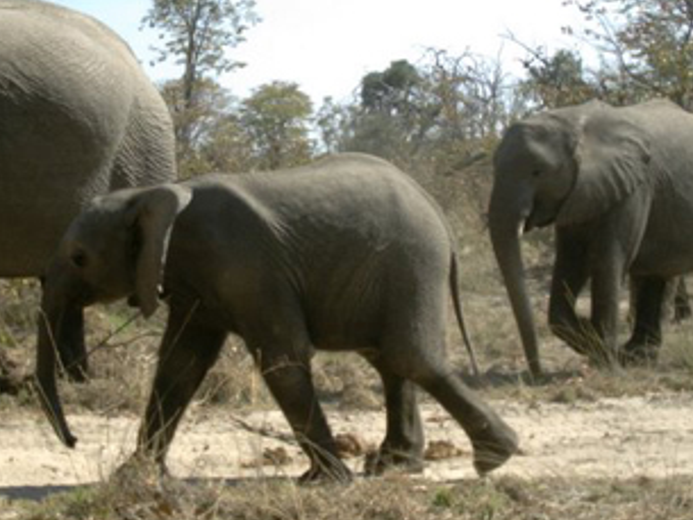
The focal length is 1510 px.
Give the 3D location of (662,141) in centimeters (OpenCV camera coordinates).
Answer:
(282, -106, 1362)

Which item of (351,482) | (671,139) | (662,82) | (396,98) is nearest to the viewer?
(351,482)

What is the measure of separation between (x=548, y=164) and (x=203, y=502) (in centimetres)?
600

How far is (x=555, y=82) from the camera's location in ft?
75.0

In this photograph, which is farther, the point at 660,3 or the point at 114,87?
the point at 660,3

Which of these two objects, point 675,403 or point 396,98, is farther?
point 396,98

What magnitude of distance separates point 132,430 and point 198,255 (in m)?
2.22

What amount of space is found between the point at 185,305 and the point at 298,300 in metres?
0.60

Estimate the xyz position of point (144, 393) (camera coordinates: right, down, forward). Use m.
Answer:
(-1.39, 0.92, 10.28)

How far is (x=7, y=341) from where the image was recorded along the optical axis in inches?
465

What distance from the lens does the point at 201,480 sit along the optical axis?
7732 millimetres

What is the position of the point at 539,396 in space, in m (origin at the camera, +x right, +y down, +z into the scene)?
(1.38, 0.97, 10.86)

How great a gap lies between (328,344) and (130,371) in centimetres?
328

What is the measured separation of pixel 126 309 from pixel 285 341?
19.4ft

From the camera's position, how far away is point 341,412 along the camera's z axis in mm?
10445

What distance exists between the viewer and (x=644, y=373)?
1192 centimetres

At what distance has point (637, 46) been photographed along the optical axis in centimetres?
2211

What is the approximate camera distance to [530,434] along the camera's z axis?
9573 millimetres

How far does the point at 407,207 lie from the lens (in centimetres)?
807

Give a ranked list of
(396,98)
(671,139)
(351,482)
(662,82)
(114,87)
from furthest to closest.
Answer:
(396,98), (662,82), (671,139), (114,87), (351,482)

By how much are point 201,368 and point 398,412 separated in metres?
1.15

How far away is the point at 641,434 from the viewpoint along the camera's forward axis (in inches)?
381

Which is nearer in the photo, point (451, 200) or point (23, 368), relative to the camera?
point (23, 368)
